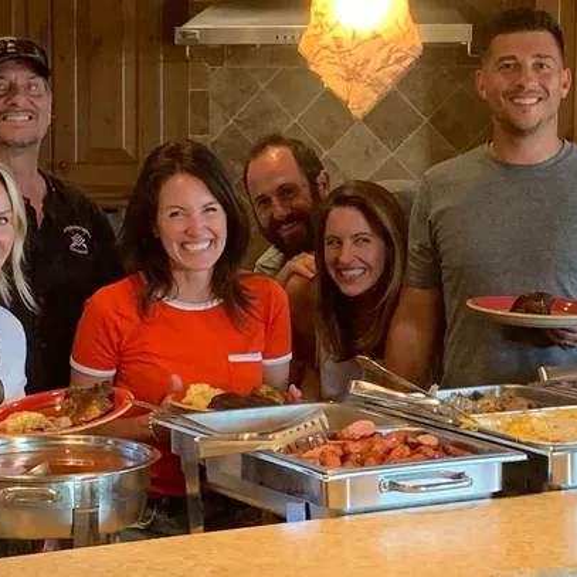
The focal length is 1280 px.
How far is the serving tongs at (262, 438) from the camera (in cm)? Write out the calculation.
Edge pixels: (198, 453), (328, 422)
True size ≈ 20.3 cm
Size in pixels = √((328 - 198)² + (453 - 422)²) = 134 px
Depth = focal length × true size / size in pixels = 1280 × 20.3 / 134 = 193.9 cm
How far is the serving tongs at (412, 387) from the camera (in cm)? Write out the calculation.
Edge pixels: (356, 356), (477, 428)
True size ≈ 24.6 cm
Size in pixels = √((477 - 356)² + (428 - 356)²) = 141 px
Depth = focal length × true size / size in pixels = 1280 × 24.6 / 141 = 223.3 cm
